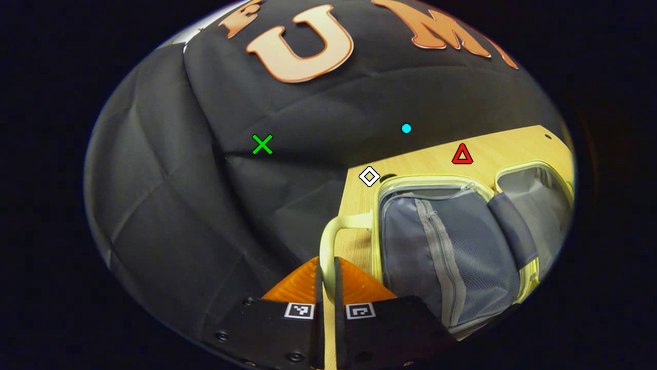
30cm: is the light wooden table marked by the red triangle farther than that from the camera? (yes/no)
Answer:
yes
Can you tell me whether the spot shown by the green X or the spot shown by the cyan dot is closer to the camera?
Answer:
the spot shown by the cyan dot
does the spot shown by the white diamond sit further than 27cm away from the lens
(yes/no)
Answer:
yes
